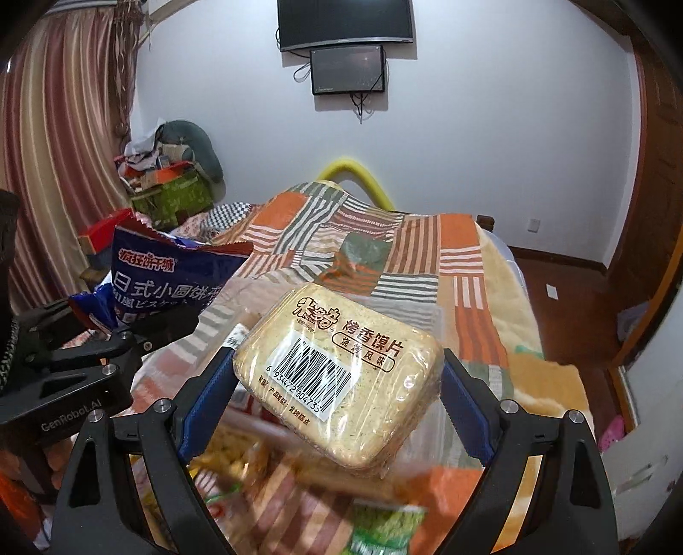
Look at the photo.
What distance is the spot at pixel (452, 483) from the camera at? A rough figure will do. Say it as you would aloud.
sixteen centimetres
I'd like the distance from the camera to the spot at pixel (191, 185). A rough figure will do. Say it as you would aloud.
one hundred forty-seven centimetres
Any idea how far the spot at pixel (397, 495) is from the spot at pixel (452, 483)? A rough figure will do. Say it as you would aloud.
five centimetres
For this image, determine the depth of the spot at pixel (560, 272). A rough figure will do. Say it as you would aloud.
one hundred thirty-three centimetres
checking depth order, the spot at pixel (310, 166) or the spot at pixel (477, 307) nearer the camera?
the spot at pixel (477, 307)
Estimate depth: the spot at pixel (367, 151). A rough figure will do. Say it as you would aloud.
one hundred thirty-eight centimetres
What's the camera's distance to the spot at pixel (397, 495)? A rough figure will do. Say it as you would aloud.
fifteen centimetres
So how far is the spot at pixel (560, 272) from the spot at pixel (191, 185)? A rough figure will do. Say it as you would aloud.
two hundred fifty-eight centimetres
